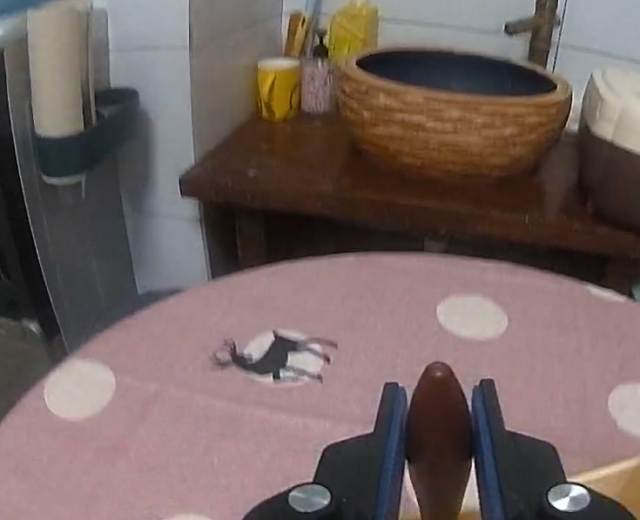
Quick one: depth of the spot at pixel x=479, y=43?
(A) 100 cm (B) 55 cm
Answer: (A)
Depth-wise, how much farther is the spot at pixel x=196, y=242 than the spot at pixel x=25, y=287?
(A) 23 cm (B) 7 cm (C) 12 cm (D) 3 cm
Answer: (A)
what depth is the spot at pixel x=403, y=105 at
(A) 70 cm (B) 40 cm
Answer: (A)
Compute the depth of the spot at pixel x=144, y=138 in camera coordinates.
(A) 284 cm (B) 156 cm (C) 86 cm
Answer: (C)
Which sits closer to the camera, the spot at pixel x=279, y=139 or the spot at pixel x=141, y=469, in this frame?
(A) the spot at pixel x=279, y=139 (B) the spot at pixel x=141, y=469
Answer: (B)
